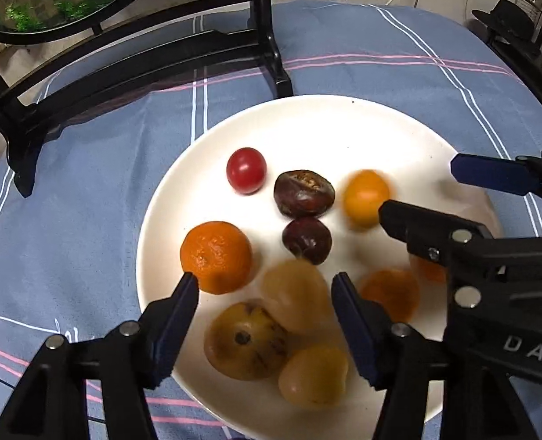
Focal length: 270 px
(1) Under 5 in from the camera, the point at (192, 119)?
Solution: nope
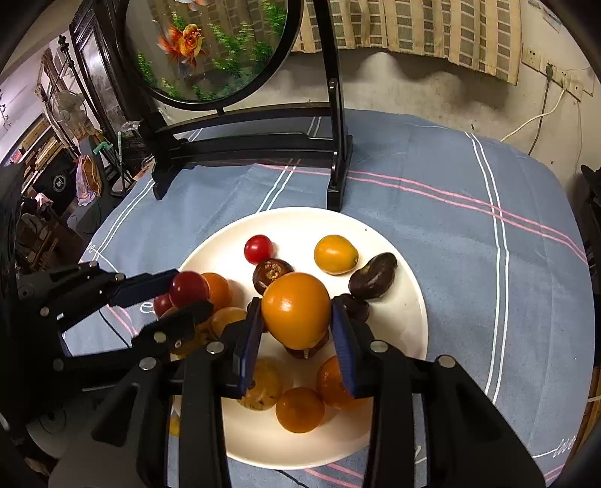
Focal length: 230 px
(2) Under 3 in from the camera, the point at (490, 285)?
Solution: nope
